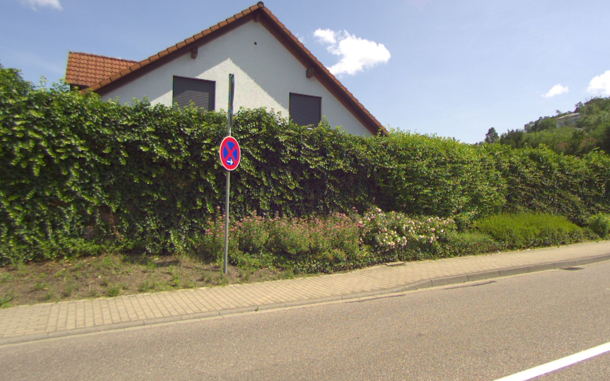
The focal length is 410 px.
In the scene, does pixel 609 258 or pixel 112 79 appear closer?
pixel 609 258

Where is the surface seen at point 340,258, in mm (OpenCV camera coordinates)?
(740, 1361, 8573)

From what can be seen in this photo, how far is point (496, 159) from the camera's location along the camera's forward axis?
13169 mm

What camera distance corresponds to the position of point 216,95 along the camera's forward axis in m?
14.1

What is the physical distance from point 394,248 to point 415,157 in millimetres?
2848

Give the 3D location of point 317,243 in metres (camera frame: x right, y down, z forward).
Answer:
(0.25, 1.03, 8.28)

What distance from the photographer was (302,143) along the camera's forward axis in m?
9.51

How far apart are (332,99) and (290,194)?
25.1 feet

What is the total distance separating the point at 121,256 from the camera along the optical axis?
294 inches

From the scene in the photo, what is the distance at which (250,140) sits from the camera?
8.85 meters

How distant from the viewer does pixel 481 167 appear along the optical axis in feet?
42.0

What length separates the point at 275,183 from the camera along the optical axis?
9.35m

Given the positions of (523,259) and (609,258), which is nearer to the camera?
(523,259)

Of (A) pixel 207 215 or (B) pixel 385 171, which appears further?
(B) pixel 385 171

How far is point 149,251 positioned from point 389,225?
17.5 ft

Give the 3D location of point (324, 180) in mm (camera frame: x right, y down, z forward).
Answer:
(479, -232, 9865)

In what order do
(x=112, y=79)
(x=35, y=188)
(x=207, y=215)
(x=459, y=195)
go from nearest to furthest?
(x=35, y=188) → (x=207, y=215) → (x=459, y=195) → (x=112, y=79)

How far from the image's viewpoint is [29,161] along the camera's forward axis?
6942 millimetres

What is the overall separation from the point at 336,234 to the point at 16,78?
6.67 metres

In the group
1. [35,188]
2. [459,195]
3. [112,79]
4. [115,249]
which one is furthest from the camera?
[112,79]

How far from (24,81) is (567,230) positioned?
15401 mm

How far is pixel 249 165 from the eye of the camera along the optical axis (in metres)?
8.82

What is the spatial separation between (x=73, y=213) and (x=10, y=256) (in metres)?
1.14
